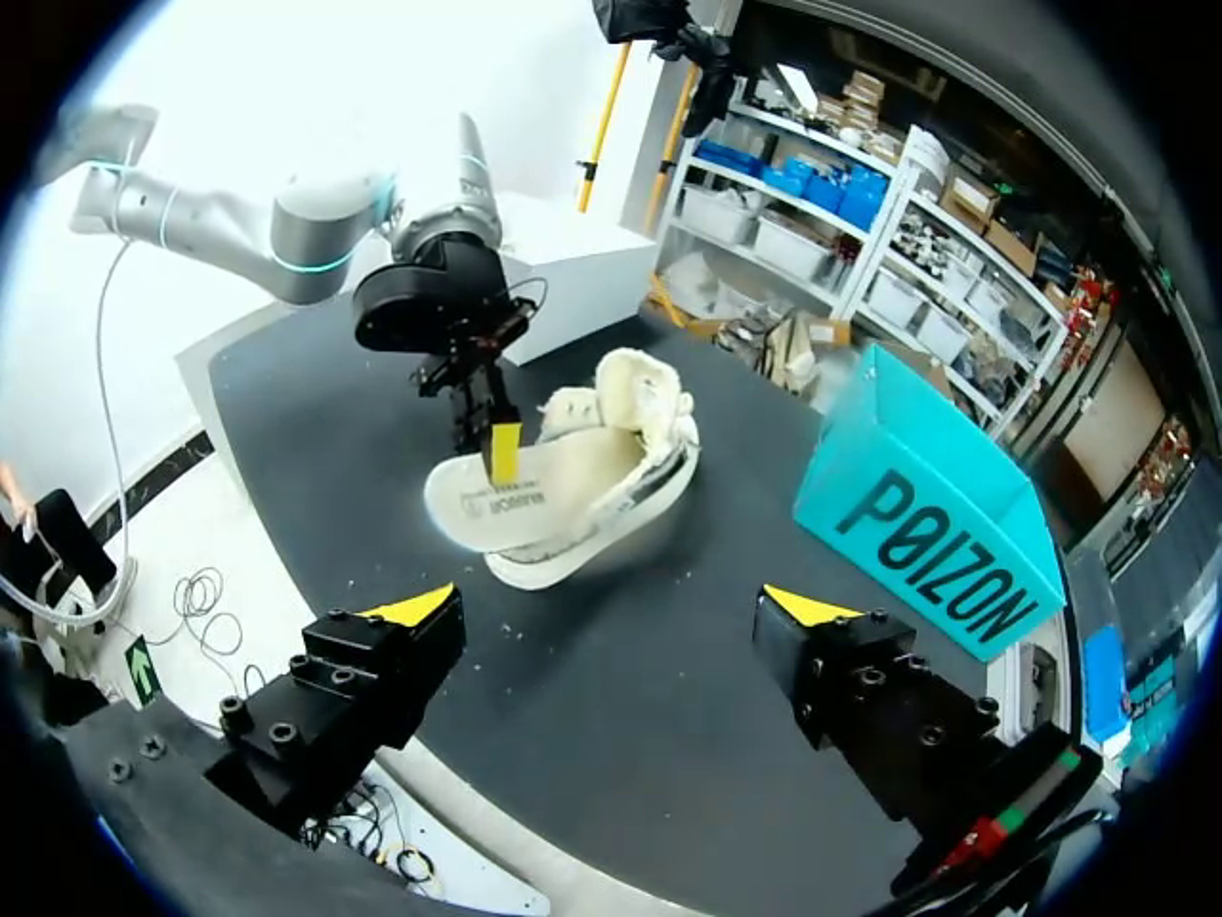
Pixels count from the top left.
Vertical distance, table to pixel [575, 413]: 3.6 in
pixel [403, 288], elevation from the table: 7.8 in
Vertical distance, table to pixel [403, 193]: 9.3 in
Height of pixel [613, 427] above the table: 2.8 in
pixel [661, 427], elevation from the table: 3.7 in
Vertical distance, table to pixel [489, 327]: 6.5 in
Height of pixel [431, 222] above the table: 8.7 in
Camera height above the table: 11.9 in
